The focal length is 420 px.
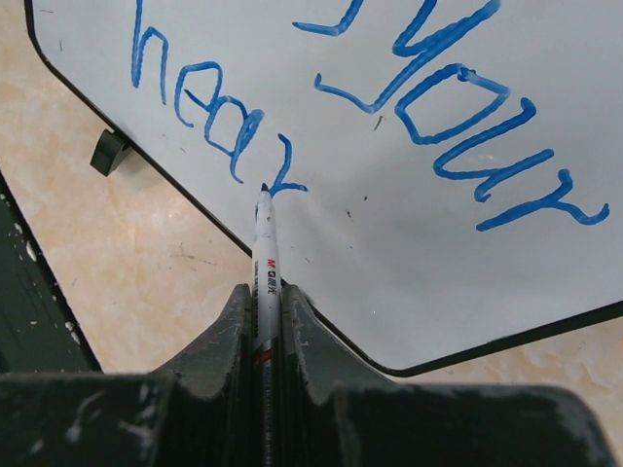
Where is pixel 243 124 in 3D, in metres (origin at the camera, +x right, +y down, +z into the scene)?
(-0.031, -0.050, 0.192)

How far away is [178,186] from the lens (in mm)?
251

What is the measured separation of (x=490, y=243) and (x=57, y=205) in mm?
267

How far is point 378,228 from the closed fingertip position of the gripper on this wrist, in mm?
64

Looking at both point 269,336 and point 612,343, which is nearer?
point 269,336

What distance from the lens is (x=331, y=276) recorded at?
0.745ft

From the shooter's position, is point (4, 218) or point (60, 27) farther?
point (4, 218)

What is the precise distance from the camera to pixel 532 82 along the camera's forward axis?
0.125 m

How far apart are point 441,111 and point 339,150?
1.77 inches

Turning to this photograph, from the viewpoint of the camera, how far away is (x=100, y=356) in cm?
28.6

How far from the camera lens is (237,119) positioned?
19.3cm

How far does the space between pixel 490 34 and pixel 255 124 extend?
0.101 m

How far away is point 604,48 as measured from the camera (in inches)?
4.43

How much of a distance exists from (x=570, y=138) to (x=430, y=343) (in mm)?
123

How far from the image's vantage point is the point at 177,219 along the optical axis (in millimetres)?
278

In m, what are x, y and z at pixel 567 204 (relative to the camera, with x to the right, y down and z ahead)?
(0.083, -0.009, 0.141)

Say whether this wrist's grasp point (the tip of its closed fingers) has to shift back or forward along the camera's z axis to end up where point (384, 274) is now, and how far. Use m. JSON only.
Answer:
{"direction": "forward", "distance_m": 0.057}

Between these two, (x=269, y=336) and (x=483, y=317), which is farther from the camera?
(x=483, y=317)

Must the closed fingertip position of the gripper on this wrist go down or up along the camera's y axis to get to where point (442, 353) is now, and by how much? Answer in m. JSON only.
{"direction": "down", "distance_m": 0.039}

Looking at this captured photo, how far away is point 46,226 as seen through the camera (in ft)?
0.911

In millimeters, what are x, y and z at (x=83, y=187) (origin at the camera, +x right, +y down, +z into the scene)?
(-155, -31, 275)

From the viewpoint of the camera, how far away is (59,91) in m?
0.270

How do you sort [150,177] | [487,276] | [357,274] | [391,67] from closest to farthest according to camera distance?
[391,67]
[487,276]
[357,274]
[150,177]

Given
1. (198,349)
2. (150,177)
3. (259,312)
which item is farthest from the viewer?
(150,177)

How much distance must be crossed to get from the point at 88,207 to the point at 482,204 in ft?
0.806

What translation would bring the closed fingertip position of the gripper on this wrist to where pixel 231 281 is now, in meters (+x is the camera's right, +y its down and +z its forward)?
(-0.040, 0.011, 0.133)

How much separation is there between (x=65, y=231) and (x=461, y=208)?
0.254 metres
